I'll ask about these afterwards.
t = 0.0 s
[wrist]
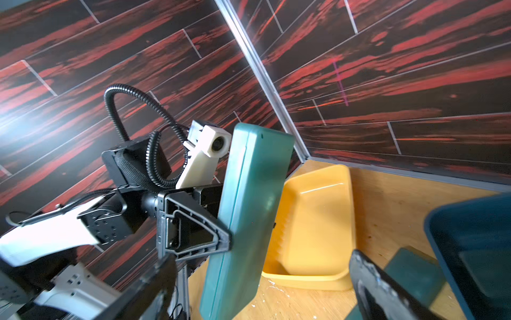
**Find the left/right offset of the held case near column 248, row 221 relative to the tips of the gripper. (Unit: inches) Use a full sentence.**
The TCP must translate sideways to align with the held case near column 248, row 221, by 0.6 inches left.

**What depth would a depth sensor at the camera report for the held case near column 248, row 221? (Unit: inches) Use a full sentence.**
Seen from the camera, the held case near column 248, row 221 lies at a depth of 6.7 inches.

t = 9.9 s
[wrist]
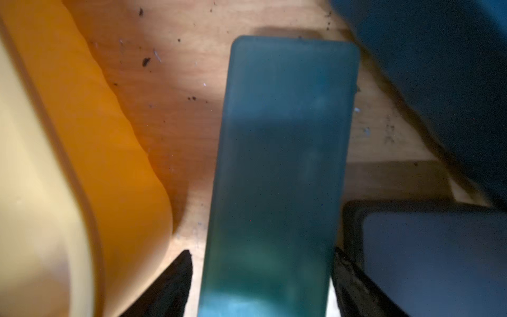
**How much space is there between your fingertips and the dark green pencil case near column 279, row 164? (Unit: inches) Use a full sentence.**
The distance separating the dark green pencil case near column 279, row 164 from the fingertips is 1.9 inches.

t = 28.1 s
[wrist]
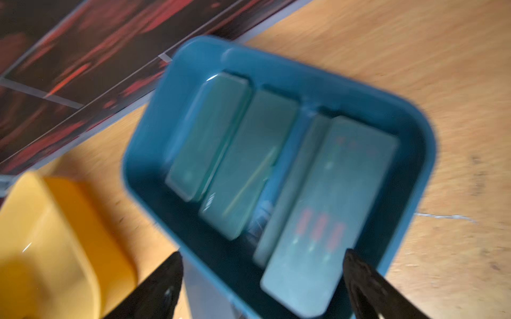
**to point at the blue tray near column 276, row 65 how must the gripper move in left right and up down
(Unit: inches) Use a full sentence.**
In the plane perpendicular to the gripper's axis, the tool must move to align with the blue tray near column 276, row 65 by 0.6 inches right and 3.3 inches up.

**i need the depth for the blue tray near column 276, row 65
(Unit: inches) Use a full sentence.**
By my estimate, the blue tray near column 276, row 65 is 8.8 inches from the camera.

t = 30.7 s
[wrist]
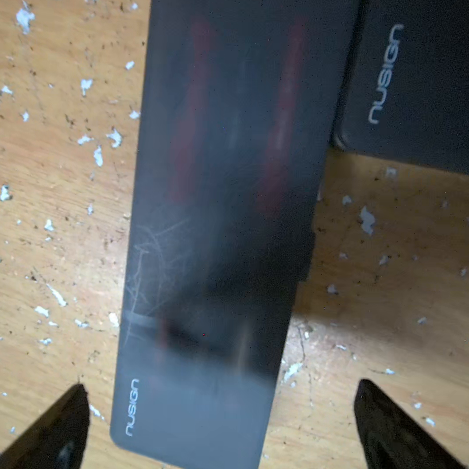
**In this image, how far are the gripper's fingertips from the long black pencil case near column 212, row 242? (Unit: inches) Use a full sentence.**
The separation between the fingertips and the long black pencil case near column 212, row 242 measures 1.9 inches.

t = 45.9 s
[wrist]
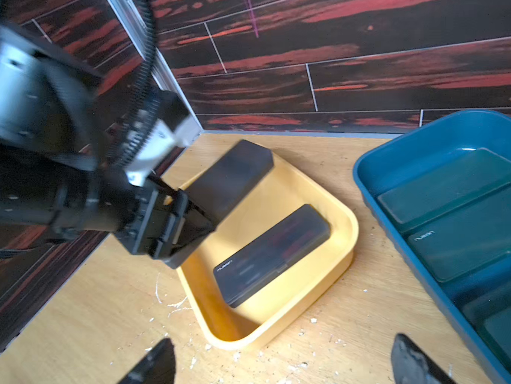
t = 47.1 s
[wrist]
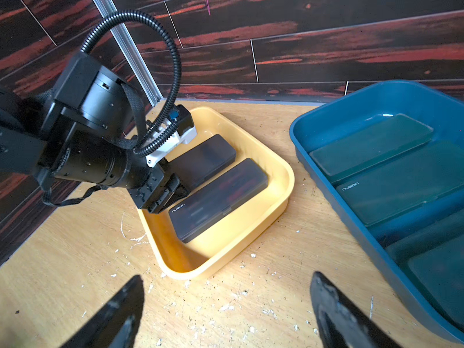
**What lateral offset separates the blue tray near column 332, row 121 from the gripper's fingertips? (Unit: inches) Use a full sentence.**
Measured left/right from the fingertips, the blue tray near column 332, row 121 sits 8.5 inches right.

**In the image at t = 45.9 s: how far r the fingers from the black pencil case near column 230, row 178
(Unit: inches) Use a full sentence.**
The gap between the jaw tips and the black pencil case near column 230, row 178 is about 10.5 inches.

